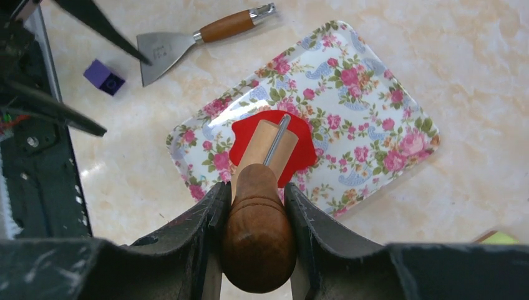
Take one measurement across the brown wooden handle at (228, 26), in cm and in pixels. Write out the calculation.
Actual span ≈ 7.5 cm
Edge pixels: (201, 36), (251, 18)
Span in the image = √((251 − 201)² + (36 − 18)²) = 53 px
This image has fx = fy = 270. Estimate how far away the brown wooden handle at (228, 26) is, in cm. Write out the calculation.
Depth = focal length × actual span ÷ span in the image = 270 × 7.5 ÷ 53 = 38.2 cm
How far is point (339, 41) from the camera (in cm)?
36.7
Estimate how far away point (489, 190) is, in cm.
30.9
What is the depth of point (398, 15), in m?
0.362
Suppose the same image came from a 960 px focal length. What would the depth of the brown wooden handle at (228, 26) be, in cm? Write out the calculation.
Depth = focal length × actual span ÷ span in the image = 960 × 7.5 ÷ 53 = 135.8 cm
